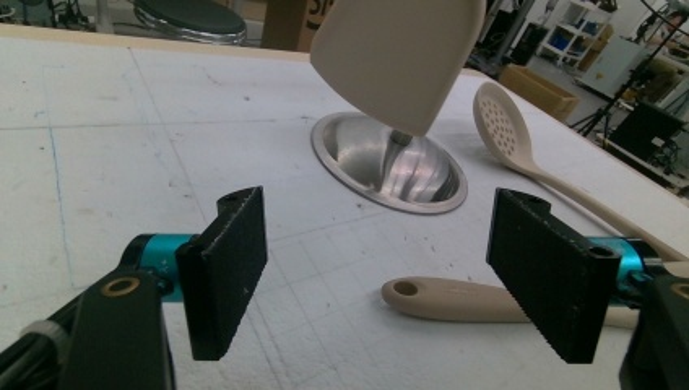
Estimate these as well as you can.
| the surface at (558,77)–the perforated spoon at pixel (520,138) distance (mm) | 4133 |
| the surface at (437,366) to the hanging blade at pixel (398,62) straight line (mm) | 193 |
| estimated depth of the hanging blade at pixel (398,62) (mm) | 247 |
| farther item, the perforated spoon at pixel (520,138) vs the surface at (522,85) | surface at (522,85) |
